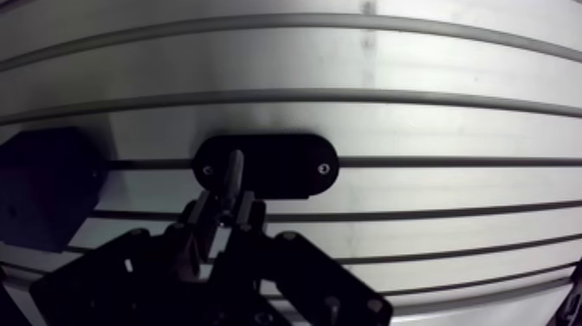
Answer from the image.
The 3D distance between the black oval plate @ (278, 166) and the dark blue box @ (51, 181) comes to 167 millimetres.
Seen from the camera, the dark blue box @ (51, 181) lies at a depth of 195 millimetres.
